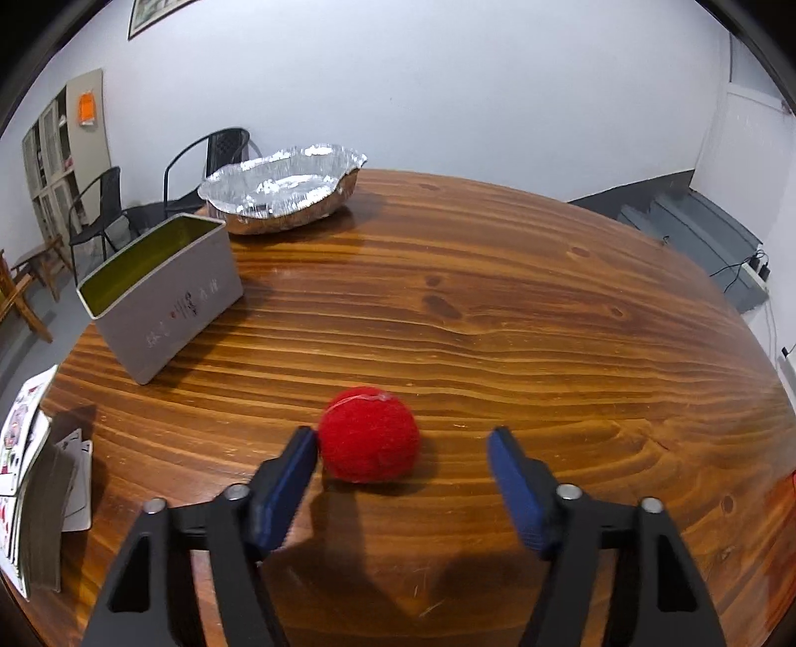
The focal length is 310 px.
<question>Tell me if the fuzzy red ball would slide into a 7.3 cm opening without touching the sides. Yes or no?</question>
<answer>yes</answer>
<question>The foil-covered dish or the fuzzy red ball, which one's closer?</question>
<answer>The fuzzy red ball and the foil-covered dish differ in depth, and the closer of them is the fuzzy red ball.</answer>
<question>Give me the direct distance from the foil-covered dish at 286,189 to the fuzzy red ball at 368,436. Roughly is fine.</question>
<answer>The segment joining the foil-covered dish at 286,189 and the fuzzy red ball at 368,436 has a length of 36 cm.</answer>
